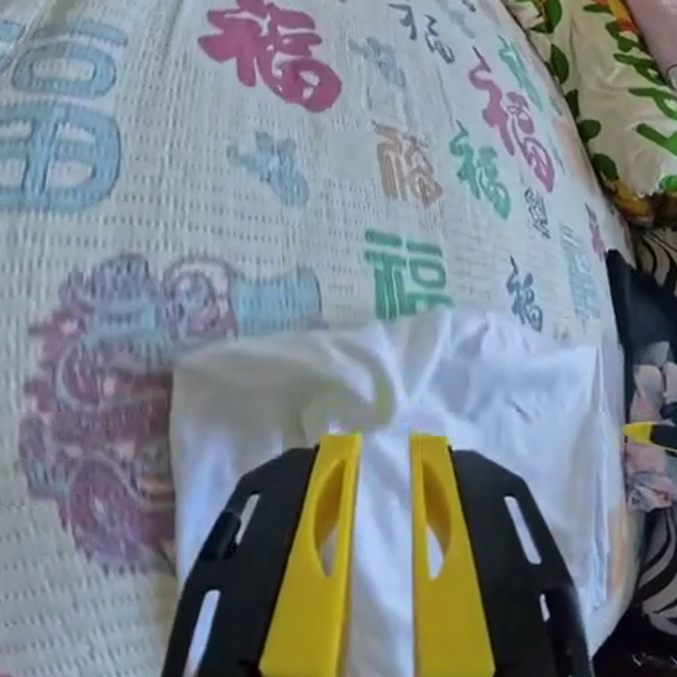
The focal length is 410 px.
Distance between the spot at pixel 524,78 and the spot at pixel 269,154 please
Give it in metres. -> 0.592
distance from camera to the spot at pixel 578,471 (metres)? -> 0.387
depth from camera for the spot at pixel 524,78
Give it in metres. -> 0.587
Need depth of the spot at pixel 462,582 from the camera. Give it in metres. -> 0.065
